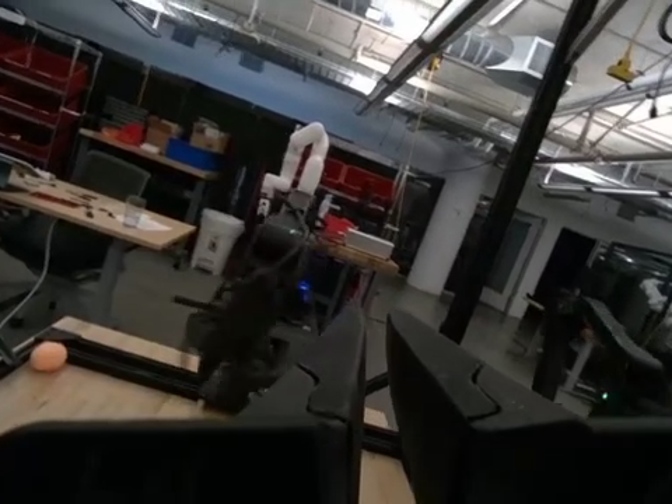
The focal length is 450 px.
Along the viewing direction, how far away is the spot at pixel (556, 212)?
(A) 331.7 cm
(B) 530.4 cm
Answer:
(B) 530.4 cm
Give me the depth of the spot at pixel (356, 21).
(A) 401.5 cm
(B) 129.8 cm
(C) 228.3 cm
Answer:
(A) 401.5 cm
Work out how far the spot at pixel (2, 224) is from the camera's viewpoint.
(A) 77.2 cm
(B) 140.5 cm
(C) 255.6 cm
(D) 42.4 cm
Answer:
(C) 255.6 cm
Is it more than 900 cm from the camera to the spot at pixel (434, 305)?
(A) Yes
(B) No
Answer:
(B) No
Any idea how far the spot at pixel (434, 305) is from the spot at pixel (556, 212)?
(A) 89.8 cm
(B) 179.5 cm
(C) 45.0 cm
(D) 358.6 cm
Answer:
(B) 179.5 cm
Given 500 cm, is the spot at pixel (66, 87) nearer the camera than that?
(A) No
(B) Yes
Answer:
(B) Yes
